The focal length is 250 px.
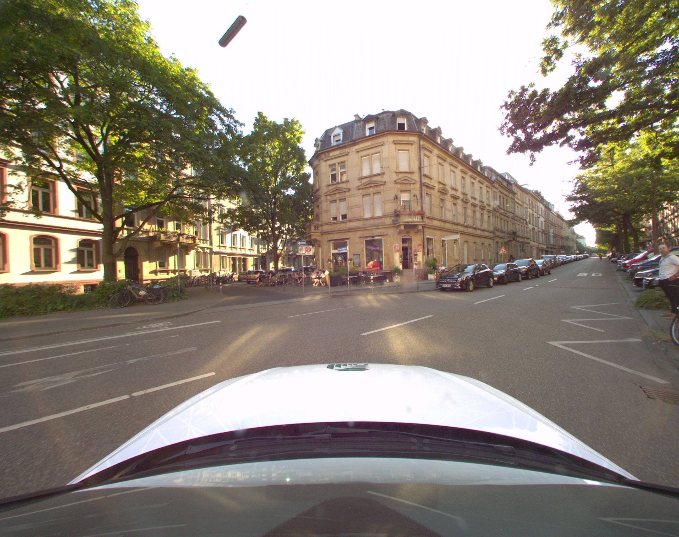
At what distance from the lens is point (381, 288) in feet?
54.9

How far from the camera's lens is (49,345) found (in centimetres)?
597

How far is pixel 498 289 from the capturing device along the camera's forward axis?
13967 mm

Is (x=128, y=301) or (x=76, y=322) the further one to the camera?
(x=128, y=301)

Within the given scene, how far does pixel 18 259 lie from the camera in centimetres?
1590

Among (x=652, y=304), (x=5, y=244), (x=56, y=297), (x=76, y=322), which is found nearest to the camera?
(x=652, y=304)

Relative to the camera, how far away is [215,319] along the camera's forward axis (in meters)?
8.58

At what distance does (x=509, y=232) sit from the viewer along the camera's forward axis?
4058 centimetres

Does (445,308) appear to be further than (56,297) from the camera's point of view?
No

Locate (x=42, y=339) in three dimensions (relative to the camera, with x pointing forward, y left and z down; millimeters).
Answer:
(6762, 8039, 1915)

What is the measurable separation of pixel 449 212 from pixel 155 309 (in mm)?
24900

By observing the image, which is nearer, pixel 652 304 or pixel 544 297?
pixel 652 304

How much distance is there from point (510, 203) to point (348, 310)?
4442cm

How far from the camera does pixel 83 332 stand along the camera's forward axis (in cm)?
750

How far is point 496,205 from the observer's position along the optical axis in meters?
36.2

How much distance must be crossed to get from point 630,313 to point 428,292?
25.7 feet

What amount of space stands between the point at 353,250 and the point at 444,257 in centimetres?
954

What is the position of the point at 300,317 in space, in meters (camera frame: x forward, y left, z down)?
(8.13, 1.42, 1.59)

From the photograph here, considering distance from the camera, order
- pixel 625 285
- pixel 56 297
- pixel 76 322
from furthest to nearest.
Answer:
pixel 625 285 > pixel 56 297 > pixel 76 322

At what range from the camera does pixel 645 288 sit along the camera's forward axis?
329 inches

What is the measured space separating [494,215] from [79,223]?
1752 inches

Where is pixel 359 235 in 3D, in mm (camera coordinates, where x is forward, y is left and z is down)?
(22883, -1357, -2793)

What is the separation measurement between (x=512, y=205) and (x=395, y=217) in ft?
108
